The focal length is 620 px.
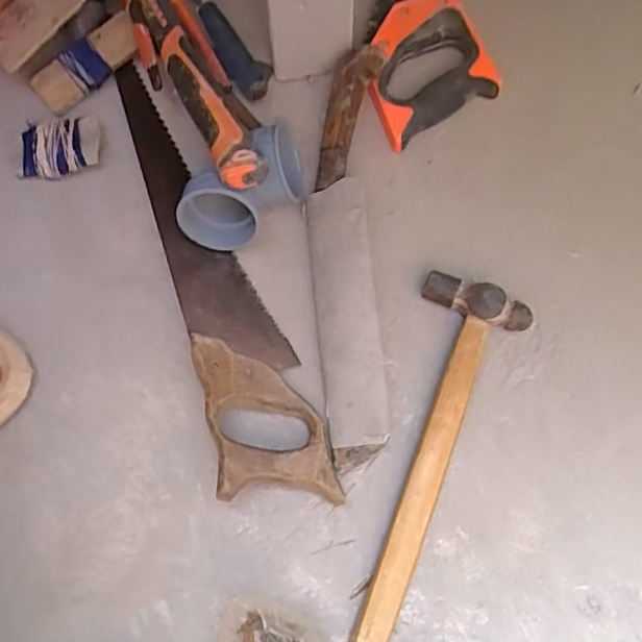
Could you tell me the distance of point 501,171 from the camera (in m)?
0.563

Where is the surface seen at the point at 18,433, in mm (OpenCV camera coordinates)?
(-245, 91, 506)

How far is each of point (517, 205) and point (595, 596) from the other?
321mm

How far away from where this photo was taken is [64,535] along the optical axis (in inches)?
18.91

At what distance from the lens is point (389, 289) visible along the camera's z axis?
0.533 m

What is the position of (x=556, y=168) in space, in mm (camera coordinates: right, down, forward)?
(212, -138, 563)

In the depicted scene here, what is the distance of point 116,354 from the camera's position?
0.524m

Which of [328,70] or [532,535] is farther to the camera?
[328,70]

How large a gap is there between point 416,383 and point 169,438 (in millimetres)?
203

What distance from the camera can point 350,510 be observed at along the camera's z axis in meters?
0.480

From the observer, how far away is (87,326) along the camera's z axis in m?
0.533

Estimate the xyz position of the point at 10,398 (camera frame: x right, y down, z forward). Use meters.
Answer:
(-0.244, 0.061, 0.491)

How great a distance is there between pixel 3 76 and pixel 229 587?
1.628 feet

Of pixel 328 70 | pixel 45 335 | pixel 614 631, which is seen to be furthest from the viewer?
pixel 328 70

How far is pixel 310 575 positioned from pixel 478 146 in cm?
39.4

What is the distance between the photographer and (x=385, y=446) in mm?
486

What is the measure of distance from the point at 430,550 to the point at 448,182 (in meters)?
0.312

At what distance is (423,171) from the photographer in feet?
1.839

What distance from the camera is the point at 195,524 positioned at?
0.476 meters

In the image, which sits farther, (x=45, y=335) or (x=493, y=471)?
(x=45, y=335)

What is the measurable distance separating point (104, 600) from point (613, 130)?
583mm

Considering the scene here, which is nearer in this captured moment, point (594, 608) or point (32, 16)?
point (594, 608)

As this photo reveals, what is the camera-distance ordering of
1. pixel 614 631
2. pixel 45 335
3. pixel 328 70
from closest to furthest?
1. pixel 614 631
2. pixel 45 335
3. pixel 328 70
